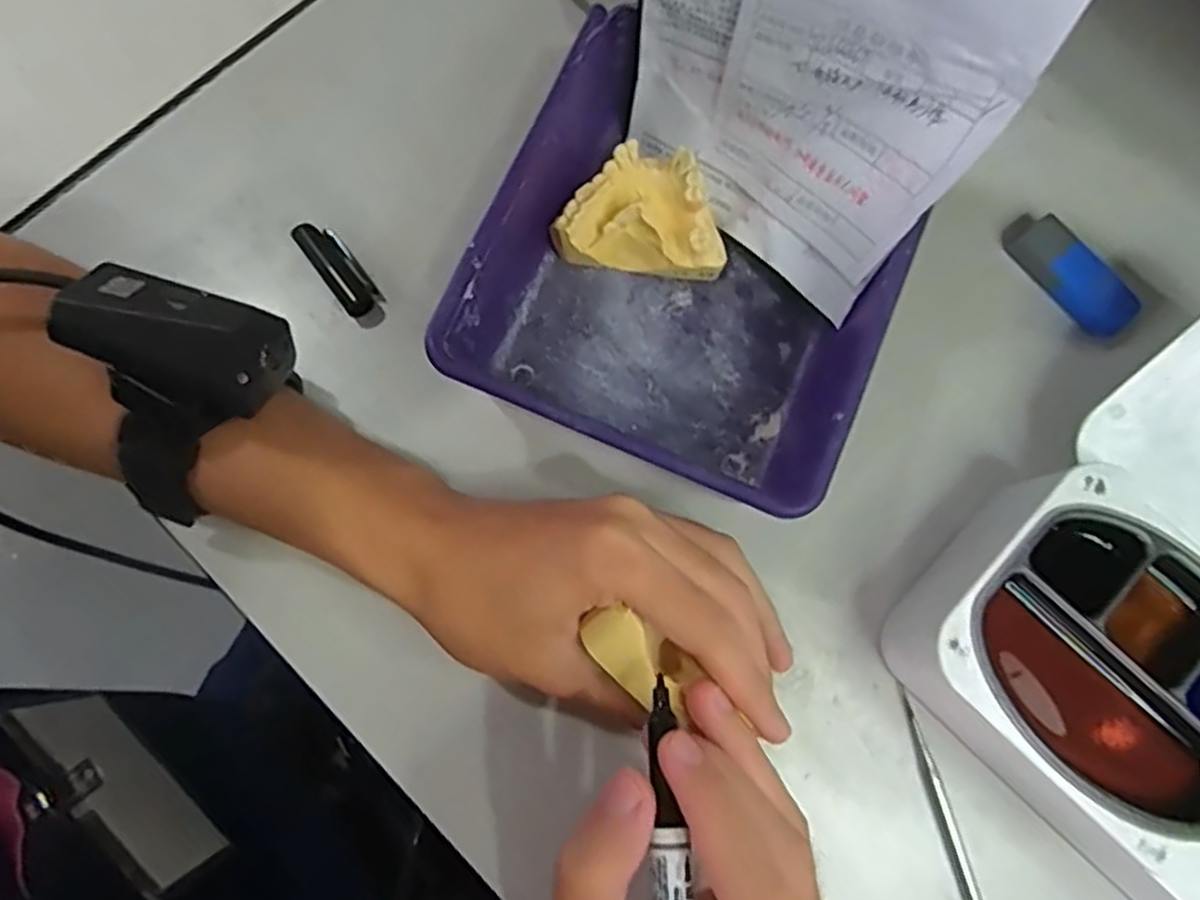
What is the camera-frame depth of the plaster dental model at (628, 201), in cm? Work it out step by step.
Edges: (551, 236), (721, 237)
Physical size parallel to the image plane ≈ 7.7 cm
Size in pixels = √((721 − 551)² + (237 − 236)²) = 170 px
Focal length ≈ 730 px
Distance from the camera = focal length × physical size / size in pixels = 730 × 7.7 / 170 = 33.1 cm
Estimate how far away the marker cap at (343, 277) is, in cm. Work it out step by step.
Edges: (302, 223), (369, 314)
Physical size parallel to the image plane ≈ 5.2 cm
Size in pixels = √((369 − 302)² + (314 − 223)²) = 113 px
Distance from the camera = focal length × physical size / size in pixels = 730 × 5.2 / 113 = 33.6 cm
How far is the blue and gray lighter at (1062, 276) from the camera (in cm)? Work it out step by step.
Edges: (1015, 219), (1125, 328)
Physical size parallel to the image plane ≈ 7.3 cm
Size in pixels = √((1125 − 1015)² + (328 − 219)²) = 155 px
Distance from the camera = focal length × physical size / size in pixels = 730 × 7.3 / 155 = 34.4 cm
